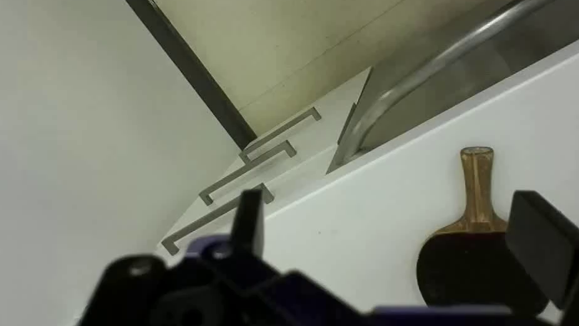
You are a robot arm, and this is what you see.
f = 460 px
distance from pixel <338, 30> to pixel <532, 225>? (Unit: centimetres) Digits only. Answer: 123.7
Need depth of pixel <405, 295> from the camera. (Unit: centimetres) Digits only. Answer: 59.2
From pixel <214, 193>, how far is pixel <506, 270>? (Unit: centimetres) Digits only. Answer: 65.3
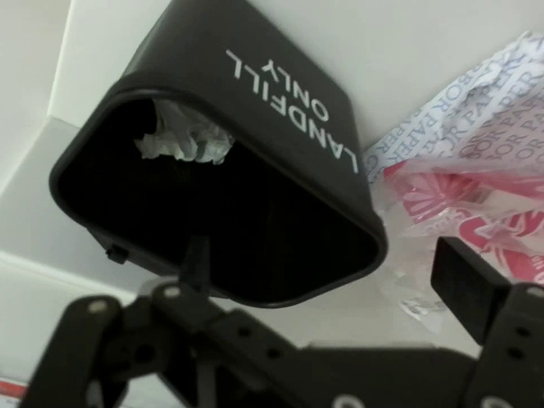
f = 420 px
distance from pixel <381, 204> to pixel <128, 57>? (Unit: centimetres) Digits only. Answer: 24.9
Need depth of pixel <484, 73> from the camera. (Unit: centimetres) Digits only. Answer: 32.0
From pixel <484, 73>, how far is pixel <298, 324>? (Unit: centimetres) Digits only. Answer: 28.6
